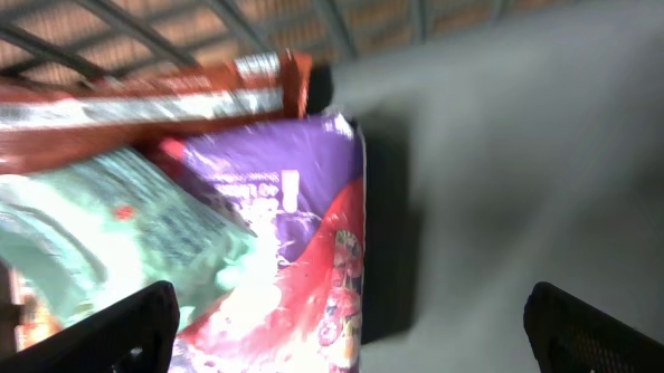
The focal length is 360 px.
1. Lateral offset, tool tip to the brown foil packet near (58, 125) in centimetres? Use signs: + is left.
11.3
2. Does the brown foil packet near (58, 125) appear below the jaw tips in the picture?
No.
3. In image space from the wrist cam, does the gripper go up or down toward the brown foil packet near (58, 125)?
up
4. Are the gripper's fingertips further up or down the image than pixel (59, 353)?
Up.
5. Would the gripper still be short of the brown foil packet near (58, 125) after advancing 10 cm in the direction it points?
No.
